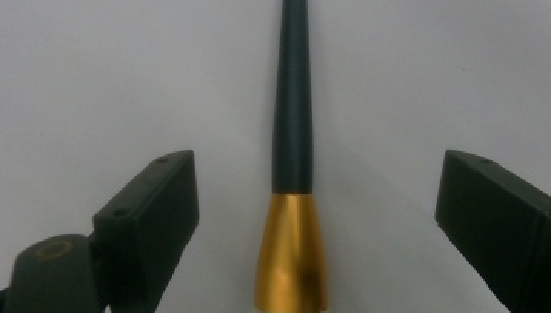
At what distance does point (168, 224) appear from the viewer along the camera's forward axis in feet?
0.27

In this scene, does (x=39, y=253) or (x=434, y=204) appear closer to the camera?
(x=39, y=253)

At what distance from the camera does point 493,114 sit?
5.65 inches

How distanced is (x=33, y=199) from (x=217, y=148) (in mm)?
87

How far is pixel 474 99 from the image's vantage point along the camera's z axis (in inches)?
5.65

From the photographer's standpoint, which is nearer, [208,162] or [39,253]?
[39,253]

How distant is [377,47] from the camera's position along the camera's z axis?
0.14 metres

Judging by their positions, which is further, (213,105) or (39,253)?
(213,105)

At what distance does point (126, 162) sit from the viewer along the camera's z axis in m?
0.15

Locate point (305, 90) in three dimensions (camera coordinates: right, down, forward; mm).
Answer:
(12, -27, 137)

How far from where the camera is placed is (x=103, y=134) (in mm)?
150

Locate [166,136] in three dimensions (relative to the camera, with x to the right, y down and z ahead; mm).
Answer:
(-48, -9, 149)

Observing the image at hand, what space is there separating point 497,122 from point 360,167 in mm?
64

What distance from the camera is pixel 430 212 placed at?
5.80 inches

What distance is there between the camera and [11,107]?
5.91 inches

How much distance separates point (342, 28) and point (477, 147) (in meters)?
0.08
